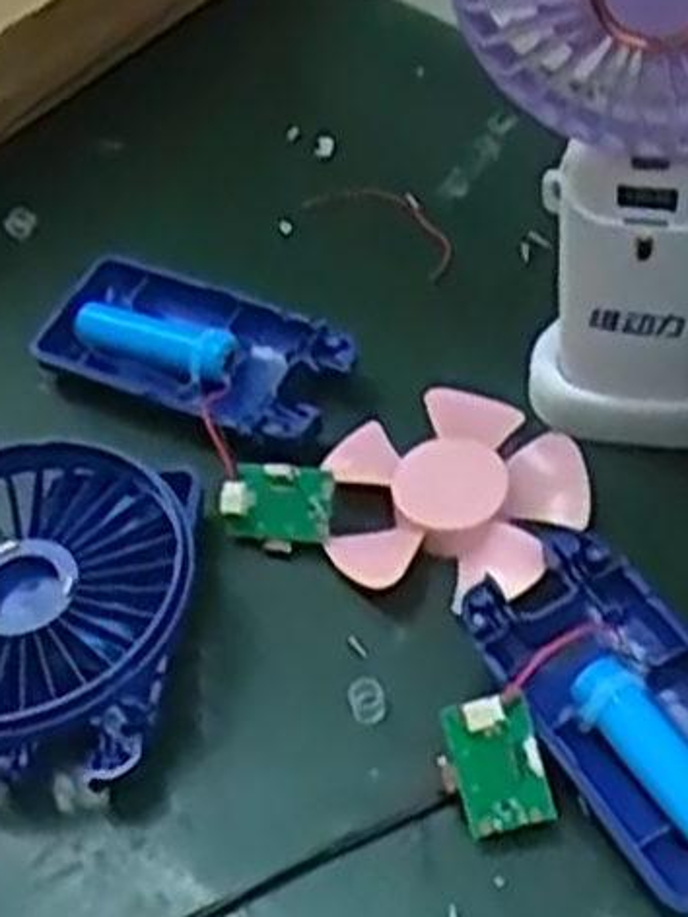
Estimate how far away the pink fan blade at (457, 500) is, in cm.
39.3
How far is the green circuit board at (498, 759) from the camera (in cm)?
33.5
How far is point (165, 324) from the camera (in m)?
0.424
